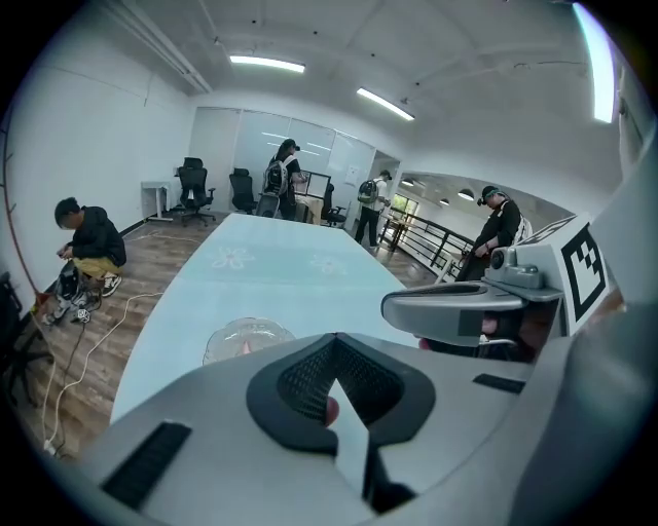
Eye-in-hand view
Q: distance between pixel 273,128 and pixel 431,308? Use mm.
4134 millimetres.

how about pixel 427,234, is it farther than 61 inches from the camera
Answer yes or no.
Yes.

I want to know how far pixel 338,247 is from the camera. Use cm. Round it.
81 centimetres.

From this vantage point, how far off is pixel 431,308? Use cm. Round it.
10 centimetres.

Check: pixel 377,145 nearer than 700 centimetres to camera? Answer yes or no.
Yes.

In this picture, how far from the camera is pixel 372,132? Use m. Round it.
3.29 metres.

